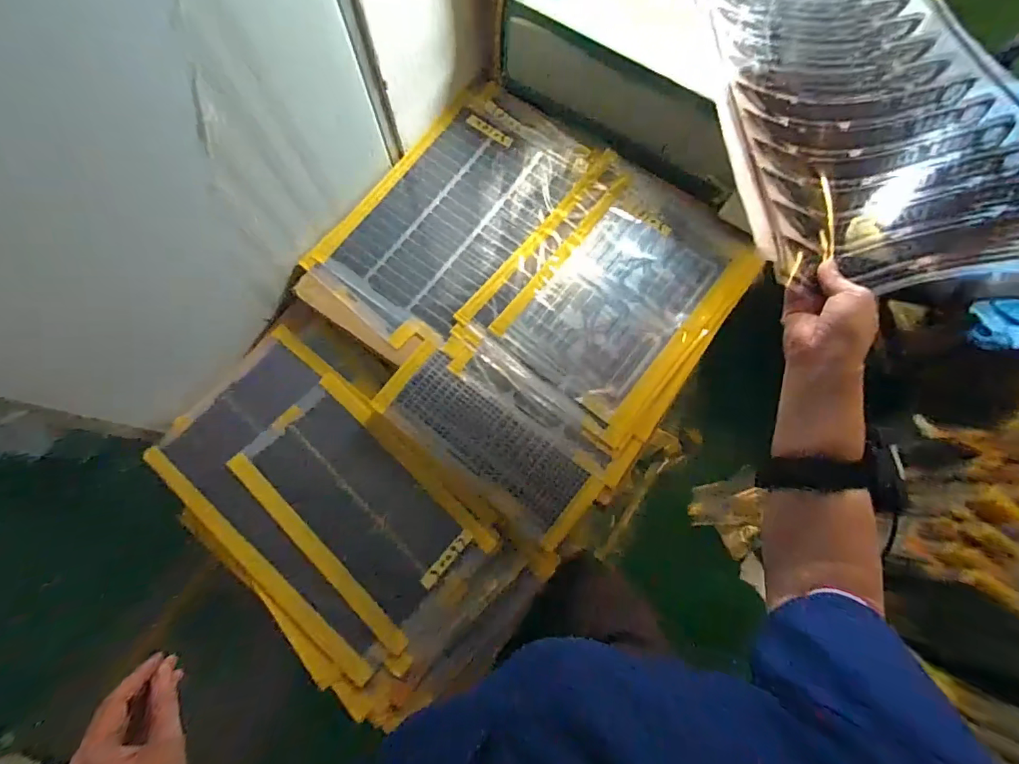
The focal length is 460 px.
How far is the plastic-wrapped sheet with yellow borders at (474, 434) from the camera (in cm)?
80.0
